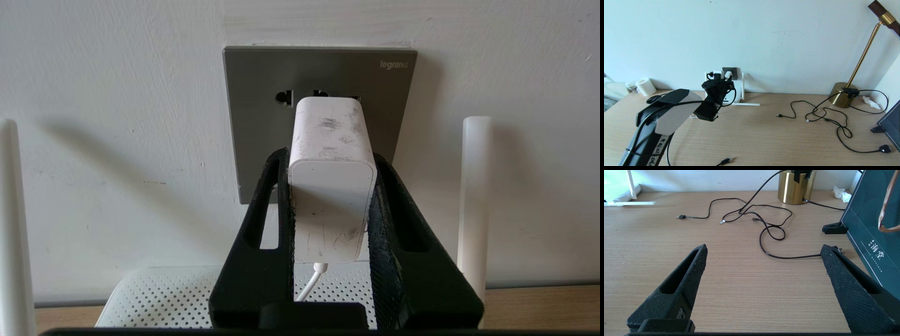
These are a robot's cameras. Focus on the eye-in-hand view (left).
what length is the white adapter at column 330, row 186
(in centimeters)
7.1 centimetres
Depth-wise, which is further back, the white adapter at column 330, row 186 or the dark grey wall socket at column 262, row 116?
The dark grey wall socket
From where this photo was taken, how far away is the white router at column 163, row 298? (in centimeters)
19.3 centimetres
teleop here, will the white adapter at column 330, row 186 fit between the pads at 6 centimetres open? Yes or no?
Yes
